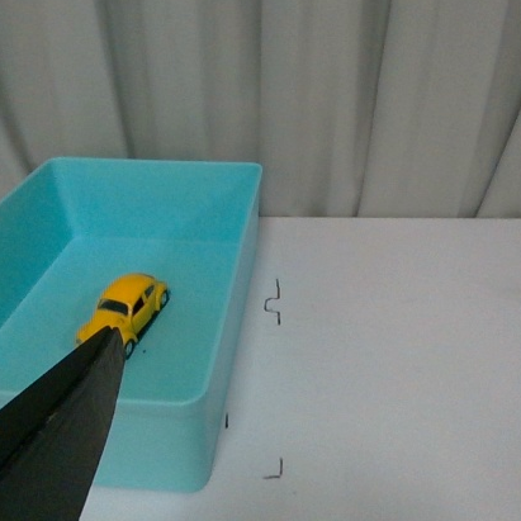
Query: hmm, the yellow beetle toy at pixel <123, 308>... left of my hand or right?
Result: Left
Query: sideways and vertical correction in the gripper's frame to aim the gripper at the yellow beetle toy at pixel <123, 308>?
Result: 133 mm to the left and 198 mm down
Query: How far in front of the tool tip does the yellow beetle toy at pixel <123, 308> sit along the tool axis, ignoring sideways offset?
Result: 248 mm
